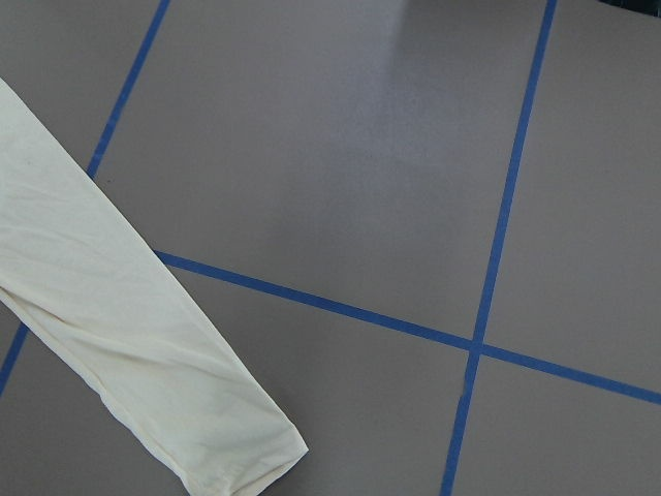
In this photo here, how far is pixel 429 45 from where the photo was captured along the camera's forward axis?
0.505m

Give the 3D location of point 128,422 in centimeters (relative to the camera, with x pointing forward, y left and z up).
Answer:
(41.5, 17.7, -15.3)

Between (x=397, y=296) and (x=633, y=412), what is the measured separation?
23.5 centimetres

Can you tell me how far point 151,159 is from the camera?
471mm

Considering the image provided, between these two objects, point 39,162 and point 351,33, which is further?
point 351,33

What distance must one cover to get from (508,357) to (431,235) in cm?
13.2

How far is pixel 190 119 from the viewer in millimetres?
481

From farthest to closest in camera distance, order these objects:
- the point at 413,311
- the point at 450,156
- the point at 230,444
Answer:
the point at 450,156 > the point at 413,311 > the point at 230,444

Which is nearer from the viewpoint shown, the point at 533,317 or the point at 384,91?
the point at 533,317

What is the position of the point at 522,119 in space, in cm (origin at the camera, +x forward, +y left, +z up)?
(48.9, -19.5, 13.0)

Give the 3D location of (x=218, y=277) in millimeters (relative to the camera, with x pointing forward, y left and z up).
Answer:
(447, 106, -29)

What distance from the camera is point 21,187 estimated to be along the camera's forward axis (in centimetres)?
46.2

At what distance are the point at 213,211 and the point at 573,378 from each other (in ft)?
1.208

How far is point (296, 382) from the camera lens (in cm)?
42.8

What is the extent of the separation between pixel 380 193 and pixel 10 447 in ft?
1.310

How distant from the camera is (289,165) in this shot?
0.472m

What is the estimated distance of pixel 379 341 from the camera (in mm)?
436

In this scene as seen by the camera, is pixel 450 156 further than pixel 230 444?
Yes

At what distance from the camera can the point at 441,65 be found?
500 mm

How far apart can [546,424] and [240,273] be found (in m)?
0.308

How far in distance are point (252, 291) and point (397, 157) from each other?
0.635 feet

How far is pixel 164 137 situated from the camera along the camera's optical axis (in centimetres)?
47.6

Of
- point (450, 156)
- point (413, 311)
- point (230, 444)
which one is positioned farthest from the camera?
point (450, 156)
